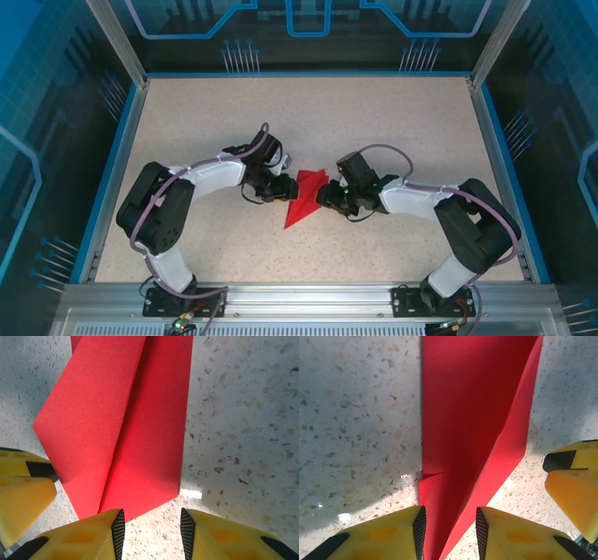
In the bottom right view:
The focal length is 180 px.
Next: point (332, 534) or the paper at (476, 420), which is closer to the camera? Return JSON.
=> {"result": "point (332, 534)"}
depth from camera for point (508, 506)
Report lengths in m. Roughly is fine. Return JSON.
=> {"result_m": 0.17}
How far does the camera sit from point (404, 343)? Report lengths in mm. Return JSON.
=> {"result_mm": 84}
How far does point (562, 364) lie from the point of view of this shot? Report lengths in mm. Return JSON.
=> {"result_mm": 146}
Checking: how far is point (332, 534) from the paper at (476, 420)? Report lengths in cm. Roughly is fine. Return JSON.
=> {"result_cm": 10}
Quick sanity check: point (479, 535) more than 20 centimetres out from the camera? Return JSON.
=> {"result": false}
